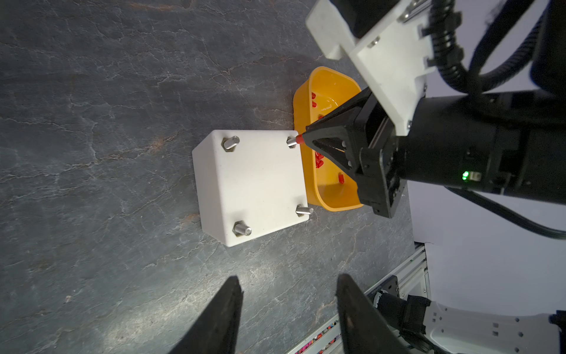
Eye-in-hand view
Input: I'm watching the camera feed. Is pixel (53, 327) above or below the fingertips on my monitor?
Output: Below
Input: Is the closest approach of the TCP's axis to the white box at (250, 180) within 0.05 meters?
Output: Yes
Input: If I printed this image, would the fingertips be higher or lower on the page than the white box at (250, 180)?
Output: Lower
